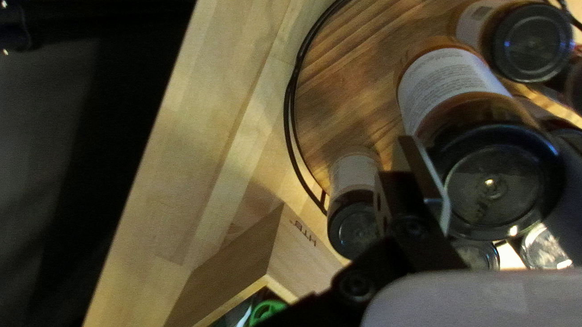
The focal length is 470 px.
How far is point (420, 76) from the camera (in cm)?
20.4
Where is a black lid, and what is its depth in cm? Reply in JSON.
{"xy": [530, 45], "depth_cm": 25.8}
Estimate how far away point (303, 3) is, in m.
0.392
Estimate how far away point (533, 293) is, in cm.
7.7
